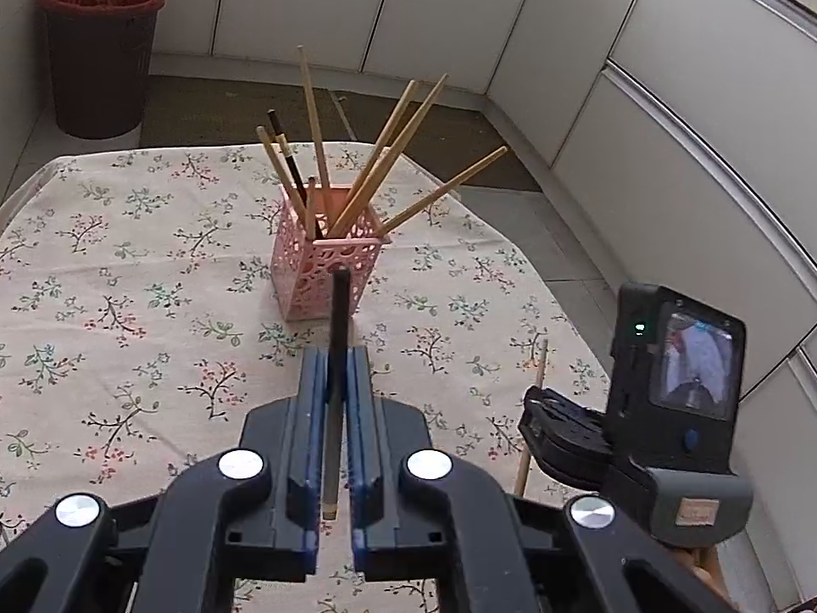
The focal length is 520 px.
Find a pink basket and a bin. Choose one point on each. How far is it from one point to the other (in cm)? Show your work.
Pink basket: pixel (303, 266), depth ≈ 42.2 cm
Bin: pixel (101, 18), depth ≈ 82.3 cm
Gap in the image plane ≈ 58.3 cm
Depth gap = 82.3 − 42.2 = 40.1 cm
Distance = √(gap in the image plane² + depth gap²) = √(58.3² + 40.1²) = 70.8 cm
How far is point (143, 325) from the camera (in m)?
0.422
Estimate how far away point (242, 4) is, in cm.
116.5
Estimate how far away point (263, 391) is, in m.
0.406
